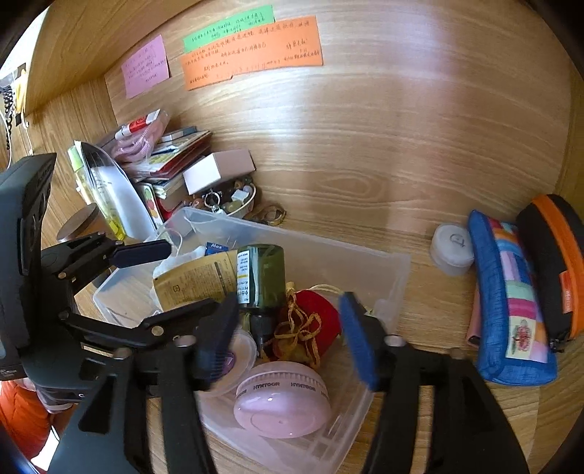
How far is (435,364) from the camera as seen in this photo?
2.52 inches

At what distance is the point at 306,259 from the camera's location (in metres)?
0.204

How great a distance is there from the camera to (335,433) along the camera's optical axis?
124 millimetres

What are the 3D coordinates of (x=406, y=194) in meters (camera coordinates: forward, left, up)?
(0.245, -0.144, 0.059)

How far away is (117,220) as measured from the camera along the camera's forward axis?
354 millimetres

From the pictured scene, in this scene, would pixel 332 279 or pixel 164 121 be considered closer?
pixel 332 279

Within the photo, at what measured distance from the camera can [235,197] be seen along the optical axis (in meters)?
0.287

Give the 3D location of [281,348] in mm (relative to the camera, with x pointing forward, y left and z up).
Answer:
(161, 6, -82)

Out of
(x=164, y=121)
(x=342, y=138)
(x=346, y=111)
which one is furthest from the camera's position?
(x=164, y=121)

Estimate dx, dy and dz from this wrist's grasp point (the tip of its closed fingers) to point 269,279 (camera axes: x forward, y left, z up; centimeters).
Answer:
(4.3, 1.6, 0.8)

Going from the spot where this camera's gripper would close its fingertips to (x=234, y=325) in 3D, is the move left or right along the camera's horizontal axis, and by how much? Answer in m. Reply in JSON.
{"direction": "left", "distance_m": 0.026}

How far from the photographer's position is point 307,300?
0.593 feet

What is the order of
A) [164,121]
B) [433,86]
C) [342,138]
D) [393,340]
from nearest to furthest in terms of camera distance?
[393,340] < [433,86] < [342,138] < [164,121]

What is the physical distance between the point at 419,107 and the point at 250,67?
0.199m

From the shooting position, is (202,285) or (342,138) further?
(342,138)

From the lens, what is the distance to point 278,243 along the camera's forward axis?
0.680 ft

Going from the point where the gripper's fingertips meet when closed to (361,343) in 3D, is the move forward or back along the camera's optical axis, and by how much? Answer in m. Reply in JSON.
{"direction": "back", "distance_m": 0.049}

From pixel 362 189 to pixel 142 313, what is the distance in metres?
0.321

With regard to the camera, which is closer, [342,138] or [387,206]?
[342,138]

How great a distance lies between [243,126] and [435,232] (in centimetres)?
28.6

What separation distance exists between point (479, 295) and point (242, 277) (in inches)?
9.21

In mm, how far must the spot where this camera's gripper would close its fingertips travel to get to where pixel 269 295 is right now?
44

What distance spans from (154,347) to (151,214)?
25.8cm

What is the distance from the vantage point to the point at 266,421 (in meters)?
0.104

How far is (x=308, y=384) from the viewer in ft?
0.365

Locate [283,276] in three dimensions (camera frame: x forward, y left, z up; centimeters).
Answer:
(18.1, 0.4, -2.7)

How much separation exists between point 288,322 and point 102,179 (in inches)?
15.58
